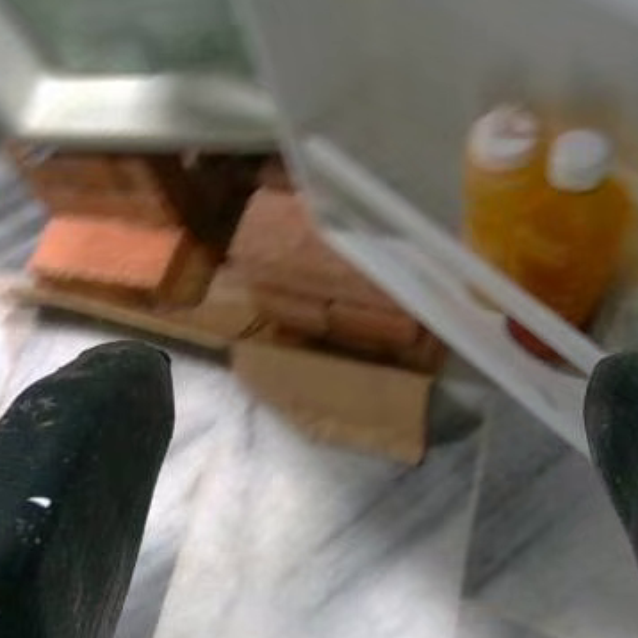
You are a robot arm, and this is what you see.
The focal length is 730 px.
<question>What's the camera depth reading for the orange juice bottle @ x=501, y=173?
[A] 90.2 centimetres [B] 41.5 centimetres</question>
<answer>B</answer>
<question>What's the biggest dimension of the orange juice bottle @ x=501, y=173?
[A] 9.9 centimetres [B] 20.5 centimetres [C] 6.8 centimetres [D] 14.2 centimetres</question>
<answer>A</answer>
